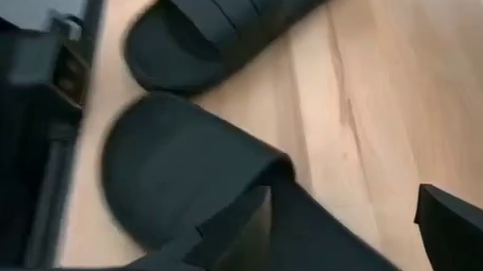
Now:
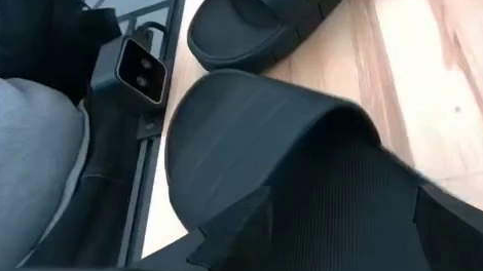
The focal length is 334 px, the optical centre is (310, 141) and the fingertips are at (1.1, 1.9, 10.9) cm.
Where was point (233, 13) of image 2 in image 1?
[170, 37]
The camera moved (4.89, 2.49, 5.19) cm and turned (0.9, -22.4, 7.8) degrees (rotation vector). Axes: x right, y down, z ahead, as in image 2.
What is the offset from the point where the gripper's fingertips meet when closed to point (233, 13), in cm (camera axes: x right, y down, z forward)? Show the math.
In image 1: (170, 37)
Lens distortion: small
With the camera's turn undone = (170, 37) rotated by (-0.9, 22.4, -7.8) degrees = (297, 61)
Disparity in x = 297 - 233 = 64 px
Pixels from centre = 297 - 310 = -13 px
Depth = (focal length · move right - pixels from centre · move ahead) / disparity = (334 · 4.89 - (-13) · 5.19) / 64 = (1633.26 - (-67.47)) / 64 = 1700.73 / 64 = 26.6 cm
Right of the camera = (x - centre x) · depth / focal length = (233 - 310) · 26.6 / 334 = -6.1 cm
Down from the camera = (y - centre y) · depth / focal length = (13 - 141) · 26.6 / 334 = -10.2 cm
Offset = (right, down, depth) - fingertips = (-6.1, -10.2, 26.6) - (1.1, 1.9, 10.9) = (-7.2, -12.1, 15.7) cm
Would closing now pinch that exact spot? no
